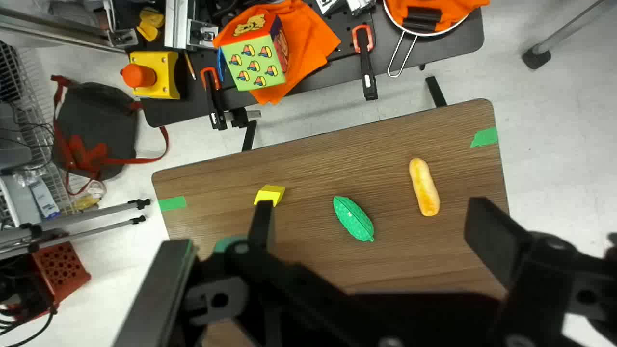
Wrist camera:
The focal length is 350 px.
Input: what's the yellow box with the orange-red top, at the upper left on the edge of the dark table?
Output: looks like an emergency stop button
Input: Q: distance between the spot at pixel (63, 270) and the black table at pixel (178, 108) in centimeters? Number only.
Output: 143
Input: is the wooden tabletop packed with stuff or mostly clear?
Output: It's mostly clear, with just a few small items on it.
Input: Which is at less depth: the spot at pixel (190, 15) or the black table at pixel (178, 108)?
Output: spot at pixel (190, 15)
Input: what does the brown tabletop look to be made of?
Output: It looks like wood or a wood-grain laminate.
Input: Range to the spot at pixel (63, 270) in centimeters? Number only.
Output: 163
